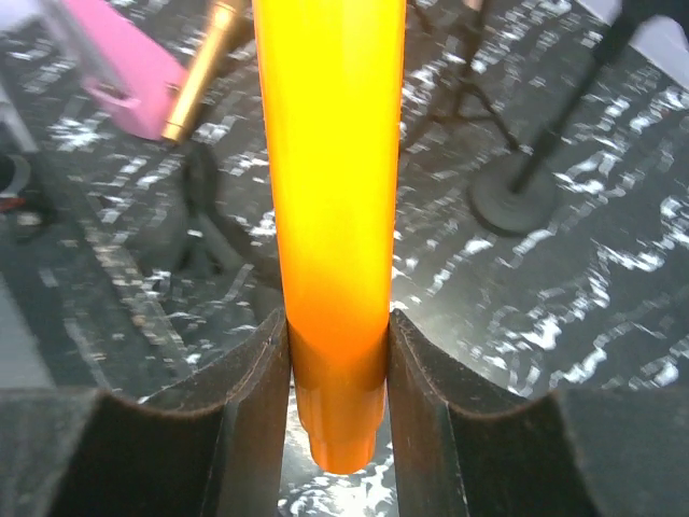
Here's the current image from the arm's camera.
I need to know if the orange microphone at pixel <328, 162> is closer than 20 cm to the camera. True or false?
True.

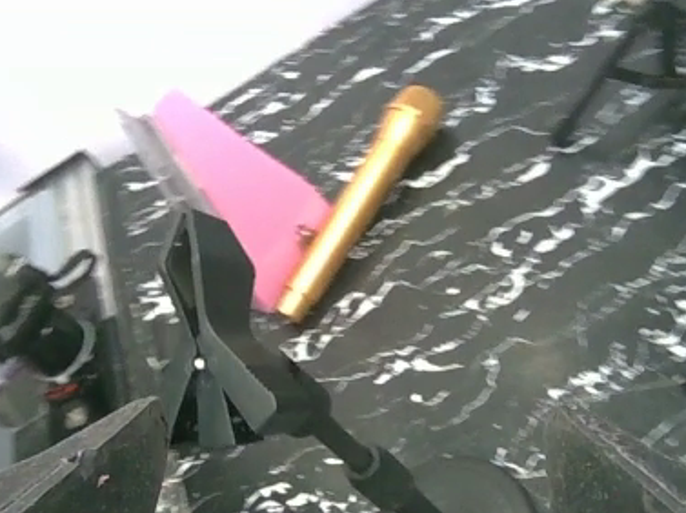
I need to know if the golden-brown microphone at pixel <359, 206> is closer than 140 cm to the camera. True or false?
True.

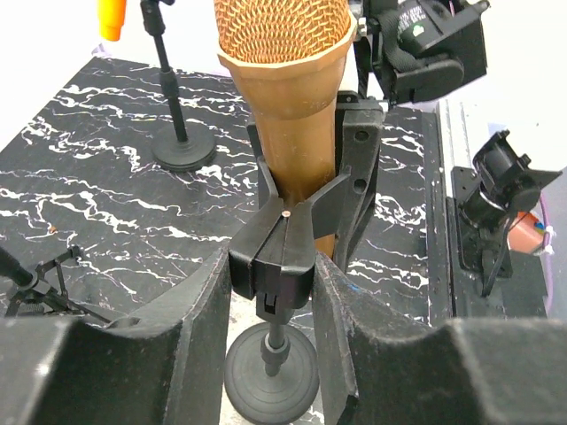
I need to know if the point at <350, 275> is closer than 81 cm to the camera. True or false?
True.

